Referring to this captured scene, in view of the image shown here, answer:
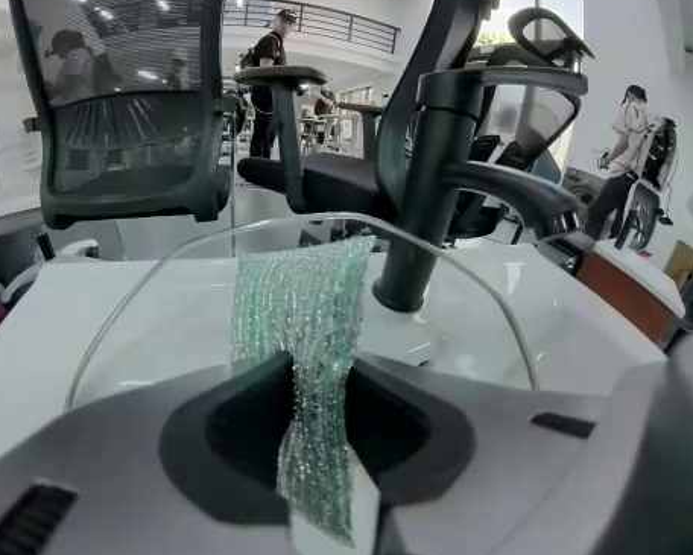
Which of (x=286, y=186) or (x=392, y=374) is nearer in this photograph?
(x=392, y=374)

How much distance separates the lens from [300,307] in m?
0.100

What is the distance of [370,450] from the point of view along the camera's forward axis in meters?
0.088

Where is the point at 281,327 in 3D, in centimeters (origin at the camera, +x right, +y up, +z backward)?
(-2.9, -2.3, -10.2)

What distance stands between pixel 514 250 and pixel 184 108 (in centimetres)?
67.7

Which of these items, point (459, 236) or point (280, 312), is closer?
point (280, 312)

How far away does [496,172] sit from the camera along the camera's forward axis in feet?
0.332

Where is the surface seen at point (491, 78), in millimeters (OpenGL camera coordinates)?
(90, 109, -94)

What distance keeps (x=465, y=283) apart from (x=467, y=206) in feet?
2.372

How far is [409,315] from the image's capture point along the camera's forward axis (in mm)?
193

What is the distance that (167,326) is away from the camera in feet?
0.419

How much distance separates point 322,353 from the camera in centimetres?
9.7

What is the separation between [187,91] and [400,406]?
22.50 inches

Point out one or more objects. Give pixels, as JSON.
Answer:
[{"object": "glass lid", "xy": [180, 298]}, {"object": "green scrubbing mesh", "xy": [297, 298]}]

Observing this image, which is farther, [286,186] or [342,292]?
[286,186]

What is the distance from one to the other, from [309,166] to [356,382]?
0.554 m

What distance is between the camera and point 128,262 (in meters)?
0.150

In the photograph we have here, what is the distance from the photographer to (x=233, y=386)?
7.0 centimetres
